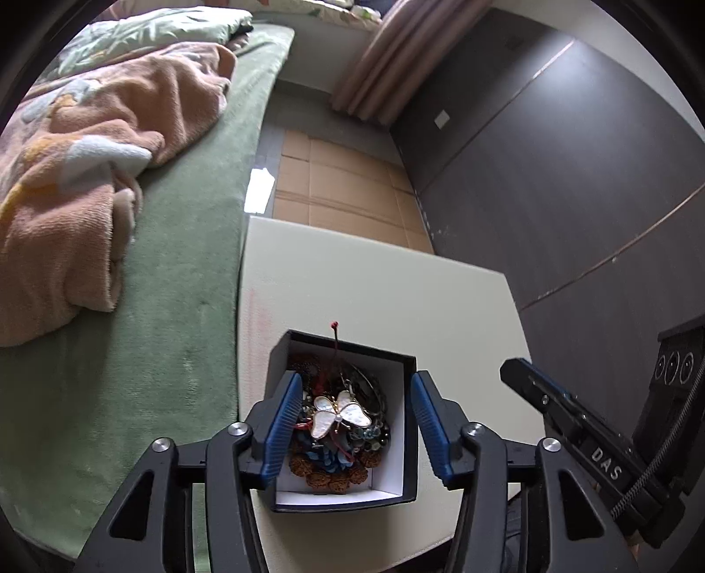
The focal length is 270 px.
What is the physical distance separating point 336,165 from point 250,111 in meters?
0.814

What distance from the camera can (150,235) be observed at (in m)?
0.196

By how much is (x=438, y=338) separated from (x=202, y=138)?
40.3cm

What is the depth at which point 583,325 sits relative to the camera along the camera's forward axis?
1.795ft

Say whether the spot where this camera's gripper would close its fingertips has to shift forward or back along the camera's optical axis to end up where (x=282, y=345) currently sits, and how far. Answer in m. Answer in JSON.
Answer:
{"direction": "forward", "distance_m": 0.040}

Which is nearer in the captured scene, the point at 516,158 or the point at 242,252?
the point at 242,252

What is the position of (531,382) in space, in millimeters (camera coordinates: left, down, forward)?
(-118, 51, 148)

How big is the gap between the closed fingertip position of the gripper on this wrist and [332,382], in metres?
0.068

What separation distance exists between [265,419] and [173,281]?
17.9 cm

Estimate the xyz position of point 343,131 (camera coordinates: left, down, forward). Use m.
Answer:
(0.062, -0.958, 1.265)

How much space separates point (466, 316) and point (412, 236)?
2.697 feet

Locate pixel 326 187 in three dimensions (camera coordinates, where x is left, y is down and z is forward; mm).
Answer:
(110, -477, 1007)

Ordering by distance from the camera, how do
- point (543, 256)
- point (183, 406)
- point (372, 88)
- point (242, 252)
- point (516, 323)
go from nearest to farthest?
point (183, 406) → point (242, 252) → point (516, 323) → point (543, 256) → point (372, 88)

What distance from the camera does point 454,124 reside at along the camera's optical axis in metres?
1.021

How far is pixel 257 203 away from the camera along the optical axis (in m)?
0.822

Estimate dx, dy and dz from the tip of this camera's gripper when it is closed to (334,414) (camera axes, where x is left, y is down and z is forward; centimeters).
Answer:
(1.3, 3.8, 4.2)

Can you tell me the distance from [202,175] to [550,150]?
98.0cm

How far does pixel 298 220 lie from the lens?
0.868 metres

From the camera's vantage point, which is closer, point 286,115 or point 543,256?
point 543,256

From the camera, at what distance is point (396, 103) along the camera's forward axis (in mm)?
1276

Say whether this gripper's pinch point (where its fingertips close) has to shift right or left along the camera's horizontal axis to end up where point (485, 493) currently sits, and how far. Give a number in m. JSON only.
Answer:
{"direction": "right", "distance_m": 0.032}

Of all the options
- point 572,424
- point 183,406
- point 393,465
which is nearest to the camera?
point 572,424

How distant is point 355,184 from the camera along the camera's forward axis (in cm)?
109.6

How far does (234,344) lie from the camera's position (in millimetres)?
208

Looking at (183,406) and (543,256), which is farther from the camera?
(543,256)

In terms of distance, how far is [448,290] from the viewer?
1.171 ft

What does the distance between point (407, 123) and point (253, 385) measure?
170.5 centimetres
